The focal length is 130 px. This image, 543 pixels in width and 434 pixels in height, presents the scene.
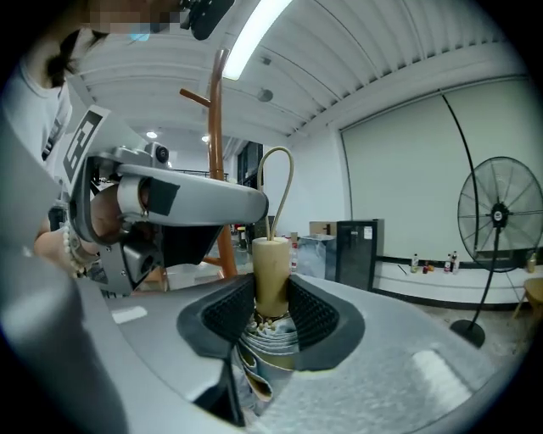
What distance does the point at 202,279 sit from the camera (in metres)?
1.651

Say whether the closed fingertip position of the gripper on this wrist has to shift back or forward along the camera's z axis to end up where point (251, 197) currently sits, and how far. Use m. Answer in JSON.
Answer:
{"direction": "back", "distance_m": 0.023}

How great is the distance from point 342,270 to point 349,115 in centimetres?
212.9

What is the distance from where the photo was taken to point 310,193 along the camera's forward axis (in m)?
2.269

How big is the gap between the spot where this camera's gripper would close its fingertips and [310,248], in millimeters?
1651

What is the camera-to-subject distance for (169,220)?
65mm

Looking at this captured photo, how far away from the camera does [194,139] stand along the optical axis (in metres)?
5.027

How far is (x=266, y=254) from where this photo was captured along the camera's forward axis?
9.9 centimetres

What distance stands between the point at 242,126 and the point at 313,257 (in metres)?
2.437

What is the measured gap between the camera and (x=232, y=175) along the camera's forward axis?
667.7 cm

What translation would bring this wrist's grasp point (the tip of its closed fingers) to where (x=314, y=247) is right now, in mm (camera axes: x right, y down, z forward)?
(551, 360, 1461)

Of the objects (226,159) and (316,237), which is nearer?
(316,237)

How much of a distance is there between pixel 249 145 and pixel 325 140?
168.98 inches

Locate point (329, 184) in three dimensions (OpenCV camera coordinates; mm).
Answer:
(923, -487, 1918)

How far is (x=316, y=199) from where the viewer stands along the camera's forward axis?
7.049 ft

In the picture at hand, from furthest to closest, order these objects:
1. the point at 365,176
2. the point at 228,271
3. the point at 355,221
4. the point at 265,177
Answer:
the point at 265,177
the point at 365,176
the point at 355,221
the point at 228,271

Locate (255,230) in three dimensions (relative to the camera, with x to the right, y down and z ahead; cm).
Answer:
(-31.1, 31.6, 247.7)

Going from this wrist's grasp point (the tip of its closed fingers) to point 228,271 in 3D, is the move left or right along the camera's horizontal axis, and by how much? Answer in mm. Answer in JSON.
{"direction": "left", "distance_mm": 73}

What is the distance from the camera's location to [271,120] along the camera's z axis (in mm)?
2040

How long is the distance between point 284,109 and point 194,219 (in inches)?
95.45

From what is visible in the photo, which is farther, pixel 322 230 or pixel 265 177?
pixel 265 177

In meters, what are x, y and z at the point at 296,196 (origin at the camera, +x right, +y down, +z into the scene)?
(0.503, -0.379, 2.558)

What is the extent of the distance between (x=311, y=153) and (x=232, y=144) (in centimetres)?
509.4

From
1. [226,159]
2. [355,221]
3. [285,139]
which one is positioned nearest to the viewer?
[355,221]

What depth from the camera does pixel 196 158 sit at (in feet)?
19.857

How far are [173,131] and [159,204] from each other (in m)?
6.734

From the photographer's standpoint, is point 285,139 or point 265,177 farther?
point 265,177
